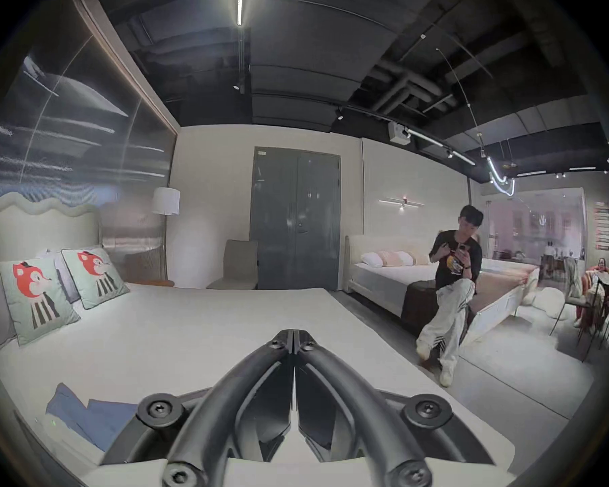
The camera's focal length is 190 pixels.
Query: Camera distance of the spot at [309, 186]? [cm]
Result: 297 cm.
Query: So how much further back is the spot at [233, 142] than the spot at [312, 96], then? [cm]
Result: 60 cm.
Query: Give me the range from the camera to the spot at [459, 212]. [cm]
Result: 379 cm.
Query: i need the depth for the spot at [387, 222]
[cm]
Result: 328 cm.
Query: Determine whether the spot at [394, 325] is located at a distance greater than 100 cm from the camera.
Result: Yes.
